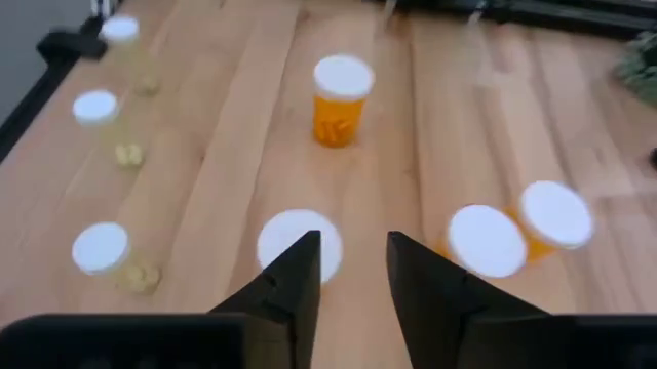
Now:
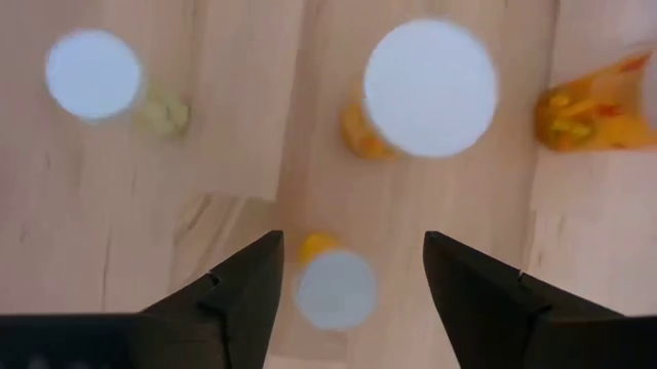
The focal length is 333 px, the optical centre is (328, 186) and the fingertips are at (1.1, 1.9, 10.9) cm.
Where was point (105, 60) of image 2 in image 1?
[109, 237]
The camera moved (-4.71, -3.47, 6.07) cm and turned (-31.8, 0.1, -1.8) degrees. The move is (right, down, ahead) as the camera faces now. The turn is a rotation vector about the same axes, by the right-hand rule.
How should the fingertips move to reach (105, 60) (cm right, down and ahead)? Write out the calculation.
In image 1: (109, 237)
Lens distortion: small
Without the rotation = (109, 237) rotated by (31.8, -0.1, 1.8) degrees = (92, 36)
Shift in y = 36 - 60 = -24 px
Pixels from centre = 36 - 186 = -150 px
Depth = (focal length * move down - pixels from centre * move ahead) / shift = (333 * (-3.47) - (-150) * 6.07) / (-24) = (-1155.51 - (-910.5)) / (-24) = -245.01 / (-24) = 10.2 cm
Right of the camera = (x - centre x) * depth / focal length = (105 - 328) * 10.2 / 333 = -6.8 cm
Down from the camera = (y - centre y) * depth / focal length = (60 - 186) * 10.2 / 333 = -3.9 cm
From the fingertips = (right, down, depth) - fingertips = (-6.8, -3.9, 10.2) - (1.1, 1.9, 10.9) = (-7.9, -5.8, -0.7) cm
Between the fingers? no
